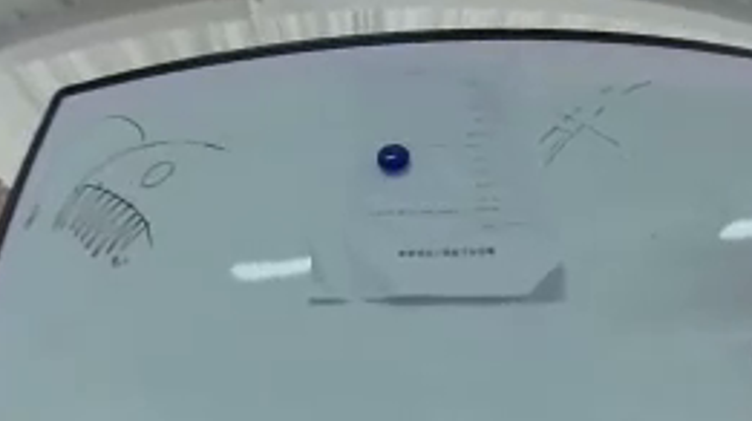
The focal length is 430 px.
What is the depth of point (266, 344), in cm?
32.2
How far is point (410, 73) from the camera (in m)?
0.429
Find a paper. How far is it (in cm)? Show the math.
Location: (436, 174)
Endpoints: (338, 180), (540, 180)
Size in the image = 540 - 338 = 202 px
Real size ≈ 17.9 cm
Depth = focal length × real size / size in the image = 430 × 17.9 / 202 = 38.1 cm
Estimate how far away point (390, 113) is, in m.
0.408
